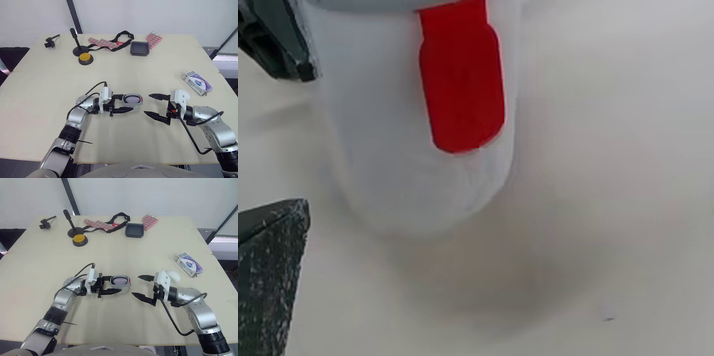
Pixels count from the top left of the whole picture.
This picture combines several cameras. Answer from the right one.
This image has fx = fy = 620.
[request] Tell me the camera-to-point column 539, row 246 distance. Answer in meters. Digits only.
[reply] 0.161
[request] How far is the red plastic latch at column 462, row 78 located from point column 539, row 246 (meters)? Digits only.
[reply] 0.068
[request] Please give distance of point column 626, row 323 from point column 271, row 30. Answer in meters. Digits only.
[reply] 0.101
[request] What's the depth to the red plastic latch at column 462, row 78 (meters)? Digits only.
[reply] 0.105
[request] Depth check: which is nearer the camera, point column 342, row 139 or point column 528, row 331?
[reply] point column 342, row 139
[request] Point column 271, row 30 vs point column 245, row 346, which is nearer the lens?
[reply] point column 245, row 346
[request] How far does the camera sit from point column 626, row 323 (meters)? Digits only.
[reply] 0.141
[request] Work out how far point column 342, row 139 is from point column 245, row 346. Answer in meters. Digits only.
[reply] 0.055
